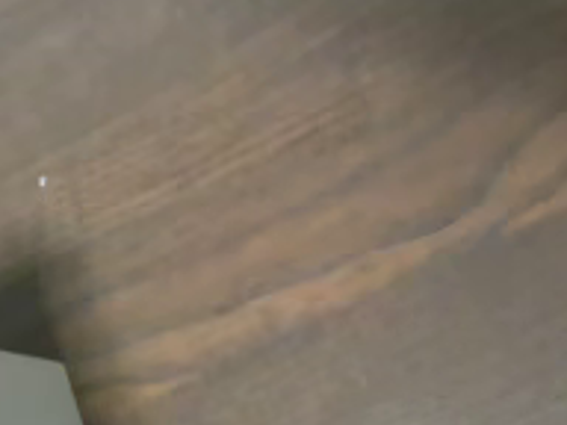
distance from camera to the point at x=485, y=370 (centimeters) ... 37
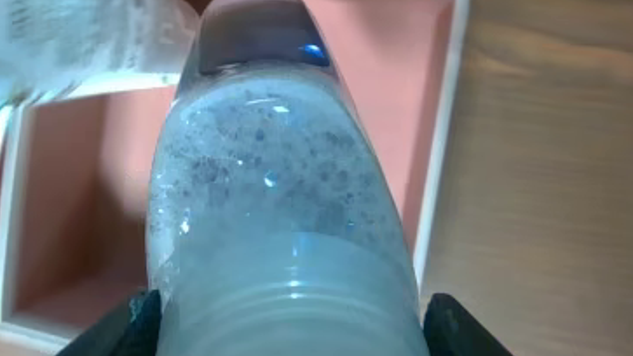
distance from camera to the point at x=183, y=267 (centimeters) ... 9
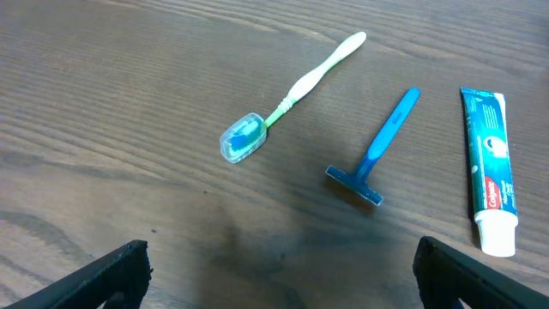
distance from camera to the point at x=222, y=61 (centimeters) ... 26
